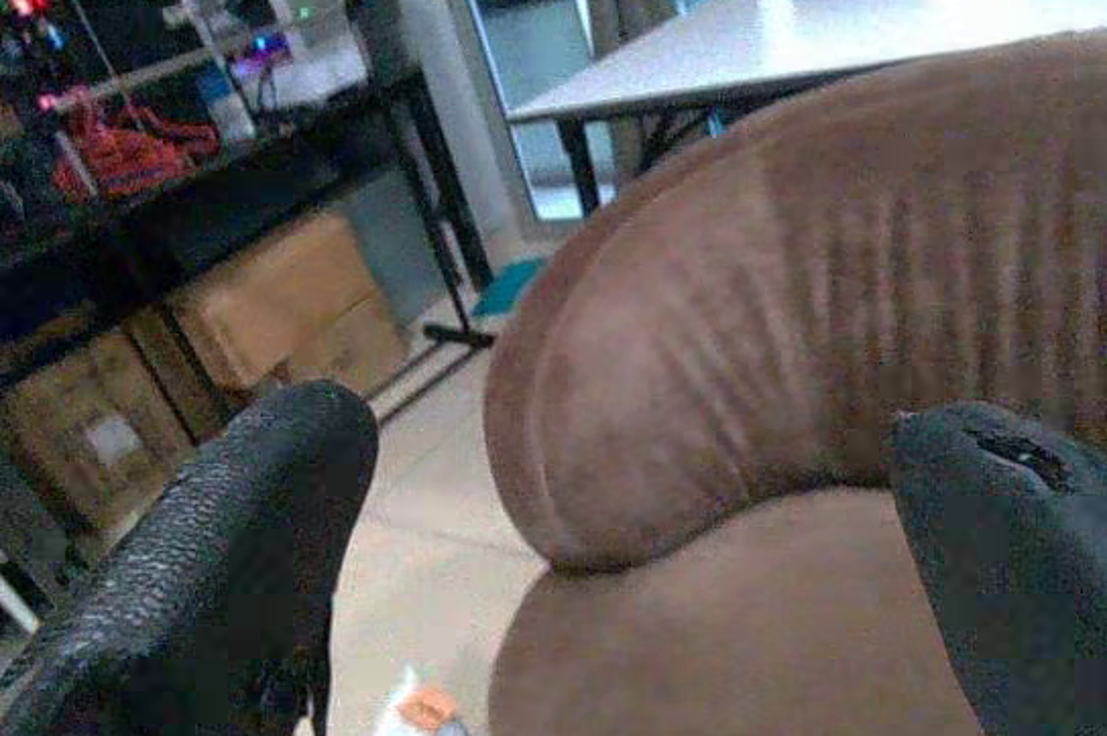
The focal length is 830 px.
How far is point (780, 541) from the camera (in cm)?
77.2
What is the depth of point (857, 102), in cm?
75.7
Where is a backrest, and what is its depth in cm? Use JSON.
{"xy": [967, 224], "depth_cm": 68.8}
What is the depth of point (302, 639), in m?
0.08
